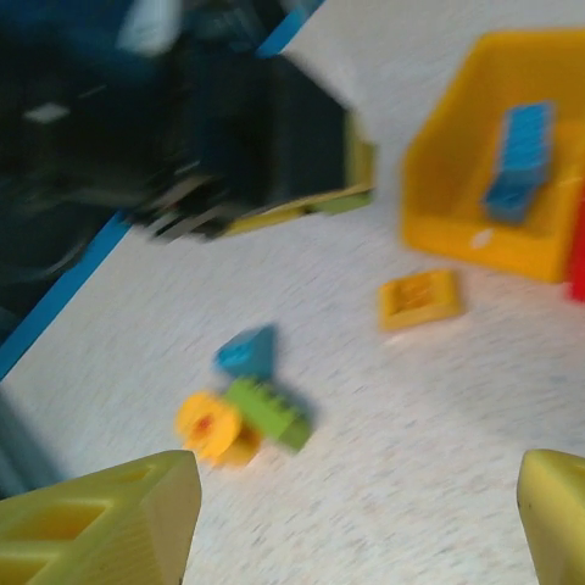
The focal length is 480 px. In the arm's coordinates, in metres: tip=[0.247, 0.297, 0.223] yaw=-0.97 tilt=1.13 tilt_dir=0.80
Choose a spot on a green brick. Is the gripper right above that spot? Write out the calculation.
Green brick: at (268, 413)
Spot straight below the gripper: (513, 578)
Gap right in the picture ≈ -0.139 m
Gap up in the picture ≈ 0.103 m
Picture right, in the arm's axes = (cos(yaw), sin(yaw)) = (cos(-0.97), sin(-0.97)) = (0.565, -0.825)
Picture up, in the arm's axes = (-sin(yaw), cos(yaw)) = (0.825, 0.565)
Move = gap right * picture right + gap up * picture up = -0.139 * (0.565, -0.825) + 0.103 * (0.825, 0.565) = (0.006, 0.173) m
New position = tip + move = (0.247, 0.297) + (0.006, 0.173) = (0.253, 0.470) m
Length of the move = sqrt(0.006^2 + 0.173^2) = 0.173 m
Lined up (within 0.02 m)? 0.173 >= 0.02, so no
